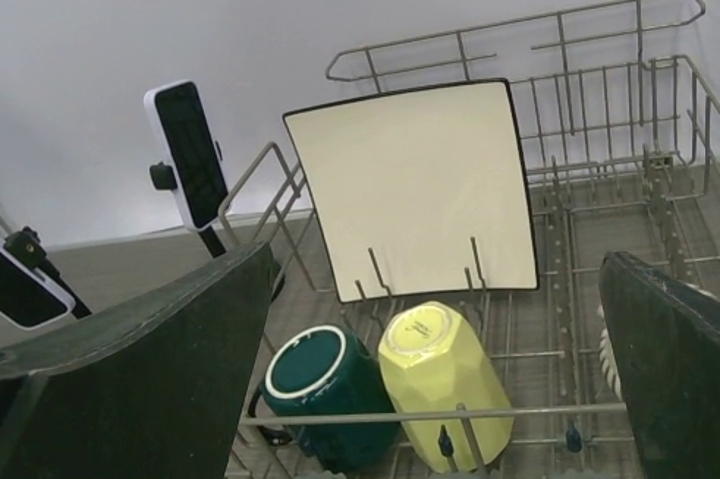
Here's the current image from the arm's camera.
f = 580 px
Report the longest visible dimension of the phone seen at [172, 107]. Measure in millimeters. approximately 150 mm
